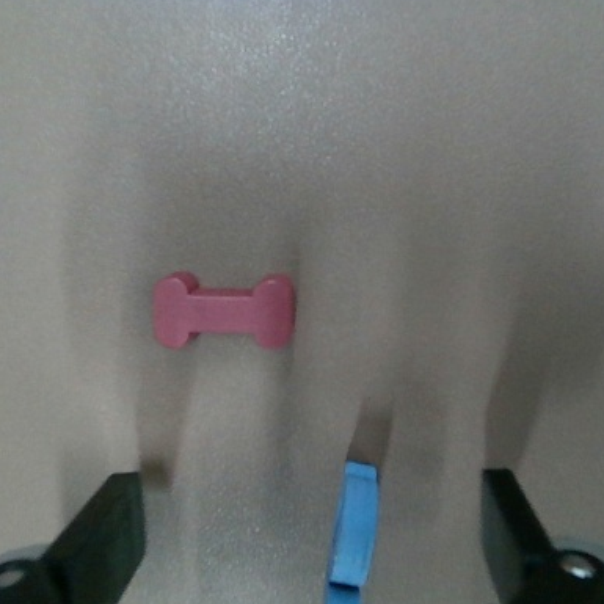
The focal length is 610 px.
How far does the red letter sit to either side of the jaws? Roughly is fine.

Left 2 cm.

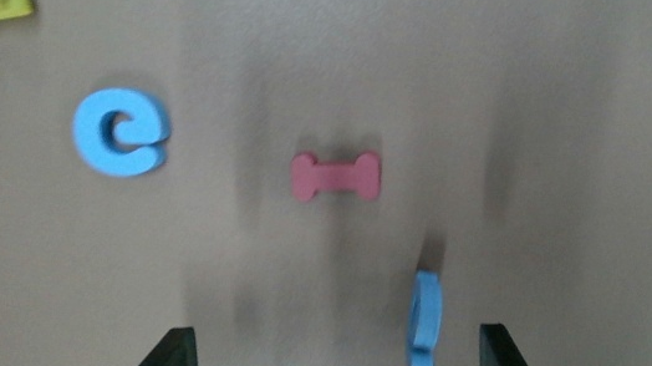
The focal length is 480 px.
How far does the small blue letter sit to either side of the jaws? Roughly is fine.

Right 3 cm.

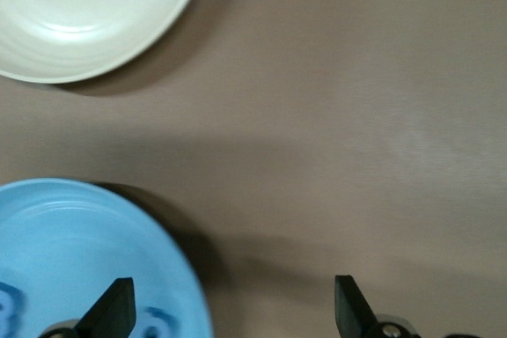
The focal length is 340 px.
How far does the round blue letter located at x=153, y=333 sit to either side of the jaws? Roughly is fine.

Left 6 cm.

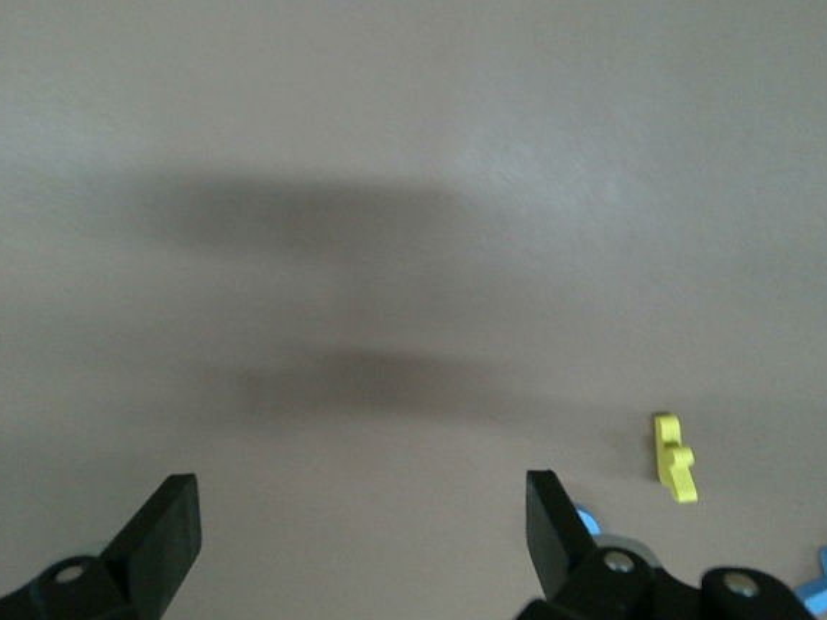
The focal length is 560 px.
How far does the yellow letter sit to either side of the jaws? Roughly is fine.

Right 13 cm.

